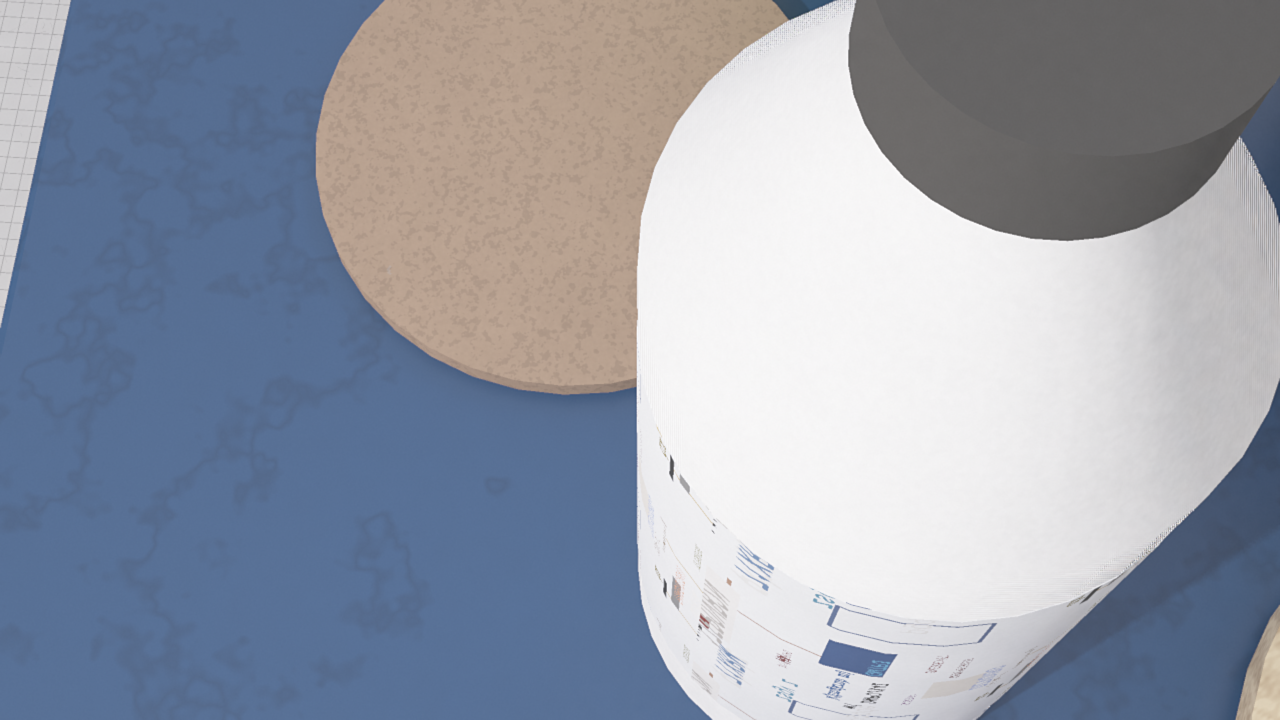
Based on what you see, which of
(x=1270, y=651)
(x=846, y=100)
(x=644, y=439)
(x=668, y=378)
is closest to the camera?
(x=846, y=100)

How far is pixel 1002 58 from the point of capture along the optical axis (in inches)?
4.61

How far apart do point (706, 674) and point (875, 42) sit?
0.134m

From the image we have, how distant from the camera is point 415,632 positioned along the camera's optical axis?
0.267 meters

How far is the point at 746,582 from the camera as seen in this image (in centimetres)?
18.3

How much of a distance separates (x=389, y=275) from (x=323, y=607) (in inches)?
2.15

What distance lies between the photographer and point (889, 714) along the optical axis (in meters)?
0.217

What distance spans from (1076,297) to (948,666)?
0.222ft

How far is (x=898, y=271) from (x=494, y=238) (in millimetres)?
157

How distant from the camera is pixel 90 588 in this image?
27.0 centimetres

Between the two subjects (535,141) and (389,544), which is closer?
(389,544)

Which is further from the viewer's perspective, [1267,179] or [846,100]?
[1267,179]

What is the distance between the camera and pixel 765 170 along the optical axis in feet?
0.484

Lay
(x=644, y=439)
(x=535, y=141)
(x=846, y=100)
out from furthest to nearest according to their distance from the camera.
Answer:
1. (x=535, y=141)
2. (x=644, y=439)
3. (x=846, y=100)

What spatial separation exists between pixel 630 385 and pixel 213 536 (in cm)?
7.0

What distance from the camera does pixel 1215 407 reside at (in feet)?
0.498

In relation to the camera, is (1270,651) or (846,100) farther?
(1270,651)

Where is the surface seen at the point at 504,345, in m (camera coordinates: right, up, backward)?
(-0.022, 0.002, -0.280)

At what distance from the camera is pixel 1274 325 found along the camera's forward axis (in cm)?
15.8

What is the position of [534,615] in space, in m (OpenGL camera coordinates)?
(-0.016, -0.039, -0.268)

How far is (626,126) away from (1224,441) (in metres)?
0.157

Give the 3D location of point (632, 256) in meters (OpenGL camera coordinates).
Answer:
(-0.001, 0.017, -0.286)

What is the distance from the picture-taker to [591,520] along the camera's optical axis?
27.4 centimetres
